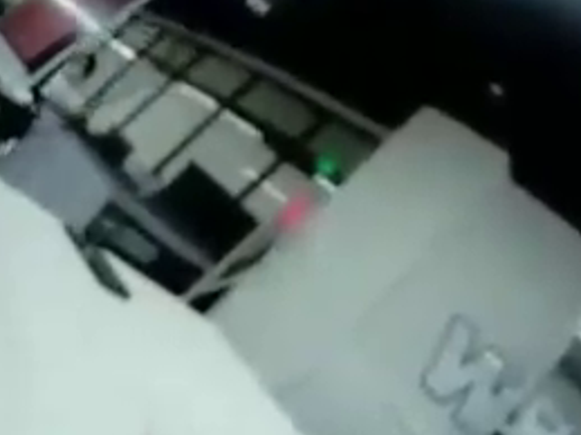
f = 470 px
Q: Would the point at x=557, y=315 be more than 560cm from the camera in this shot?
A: no
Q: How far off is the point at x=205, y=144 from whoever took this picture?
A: Roughly 440cm.
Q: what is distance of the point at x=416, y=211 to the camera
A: I'd estimate 295cm.
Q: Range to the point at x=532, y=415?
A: I'd estimate 190cm.
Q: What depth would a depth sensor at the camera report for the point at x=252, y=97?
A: I'd estimate 452cm.
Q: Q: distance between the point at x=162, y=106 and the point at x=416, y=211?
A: ~293cm
